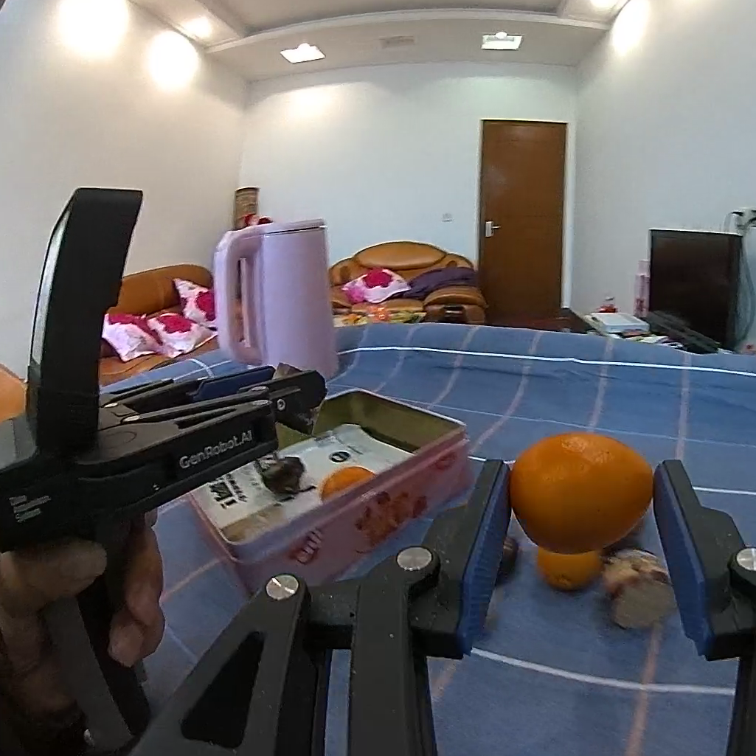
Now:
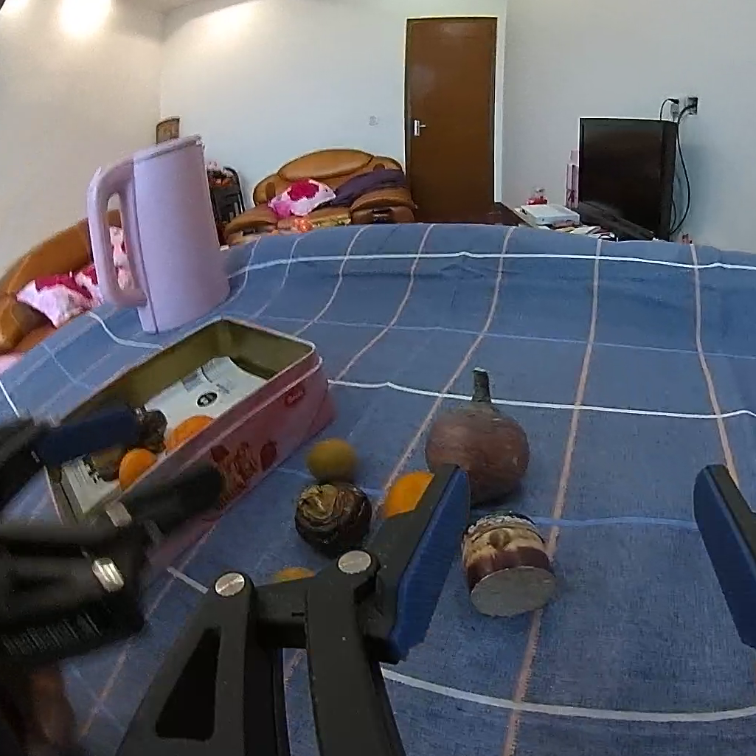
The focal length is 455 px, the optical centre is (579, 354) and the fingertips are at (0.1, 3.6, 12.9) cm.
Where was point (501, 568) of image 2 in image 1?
[639, 586]
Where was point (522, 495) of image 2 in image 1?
[639, 546]
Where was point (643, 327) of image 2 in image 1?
[724, 426]
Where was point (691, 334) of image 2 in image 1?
out of view
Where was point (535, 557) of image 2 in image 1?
[663, 579]
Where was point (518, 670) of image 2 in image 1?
[645, 663]
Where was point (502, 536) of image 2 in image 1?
[641, 563]
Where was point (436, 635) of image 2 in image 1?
[579, 640]
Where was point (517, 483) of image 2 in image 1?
[637, 535]
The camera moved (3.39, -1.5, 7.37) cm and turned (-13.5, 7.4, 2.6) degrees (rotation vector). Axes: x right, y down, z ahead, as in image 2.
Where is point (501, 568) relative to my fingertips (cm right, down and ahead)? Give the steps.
Same point in image 1: (639, 586)
Lens distortion: too large to triangulate
Estimated depth: about 14.5 cm
Right of the camera: about -2.7 cm
Down from the camera: about 7.5 cm
From the fingertips = (right, down, depth) - fingertips = (-2.7, 7.5, 14.5) - (0.1, 3.6, 12.9) = (-2.8, 3.9, 1.6) cm
Would closing now pinch that exact spot? no
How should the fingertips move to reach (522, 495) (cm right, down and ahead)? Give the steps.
Same point in image 1: (639, 546)
Lens distortion: too large to triangulate
Estimated depth: about 21.7 cm
Right of the camera: about -2.8 cm
Down from the camera: about 7.0 cm
From the fingertips = (right, down, depth) - fingertips = (-2.8, 7.0, 21.7) - (0.1, 3.6, 12.9) = (-2.9, 3.4, 8.8) cm
Would closing now pinch that exact spot? no
